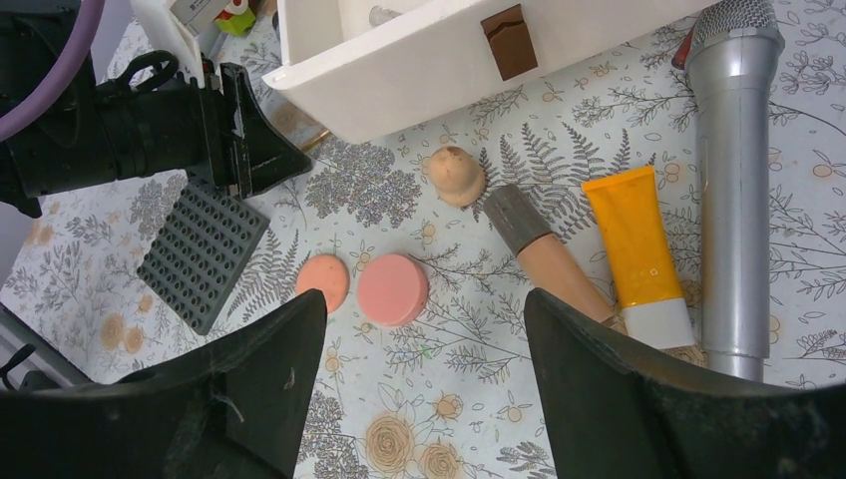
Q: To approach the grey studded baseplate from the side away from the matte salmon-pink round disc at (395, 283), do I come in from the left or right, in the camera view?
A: left
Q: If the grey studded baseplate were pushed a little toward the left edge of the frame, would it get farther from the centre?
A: yes
